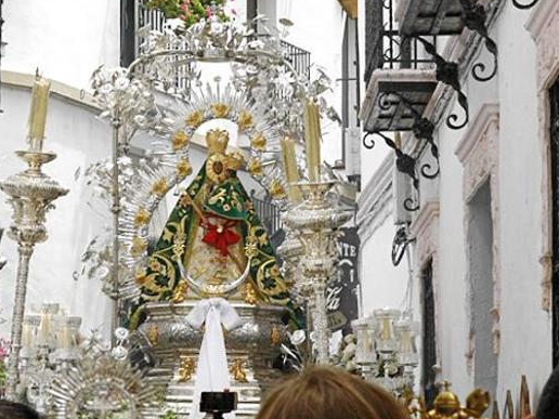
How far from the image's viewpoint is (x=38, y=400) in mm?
11113

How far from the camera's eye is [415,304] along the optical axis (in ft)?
55.2

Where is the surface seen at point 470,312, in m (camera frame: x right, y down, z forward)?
(1.12, 0.61, 12.47)

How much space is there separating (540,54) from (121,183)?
4604mm

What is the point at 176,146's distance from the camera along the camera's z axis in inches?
543

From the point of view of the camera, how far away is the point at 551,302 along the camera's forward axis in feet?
30.3

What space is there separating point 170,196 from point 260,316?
7324 mm

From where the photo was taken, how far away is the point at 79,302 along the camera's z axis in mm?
20181

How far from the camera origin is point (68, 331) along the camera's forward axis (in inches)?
459

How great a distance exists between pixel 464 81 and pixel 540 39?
367cm

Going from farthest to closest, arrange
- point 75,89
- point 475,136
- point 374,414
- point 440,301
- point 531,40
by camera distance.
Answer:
point 75,89, point 440,301, point 475,136, point 531,40, point 374,414

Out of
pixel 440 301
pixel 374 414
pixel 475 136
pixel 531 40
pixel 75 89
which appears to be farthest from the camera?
pixel 75 89

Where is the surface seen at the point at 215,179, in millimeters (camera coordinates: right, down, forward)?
(-435, -205, 14235)

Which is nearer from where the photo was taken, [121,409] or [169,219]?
[121,409]

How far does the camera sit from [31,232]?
10.4 meters

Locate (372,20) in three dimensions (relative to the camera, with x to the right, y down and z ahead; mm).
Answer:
(660, -1351, 15068)

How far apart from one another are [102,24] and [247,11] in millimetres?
4138

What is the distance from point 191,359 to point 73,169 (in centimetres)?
751

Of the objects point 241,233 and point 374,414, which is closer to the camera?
point 374,414

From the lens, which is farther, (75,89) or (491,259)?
(75,89)

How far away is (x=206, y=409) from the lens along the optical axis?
8303mm

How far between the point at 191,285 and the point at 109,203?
0.78 meters

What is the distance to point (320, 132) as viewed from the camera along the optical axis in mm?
12062
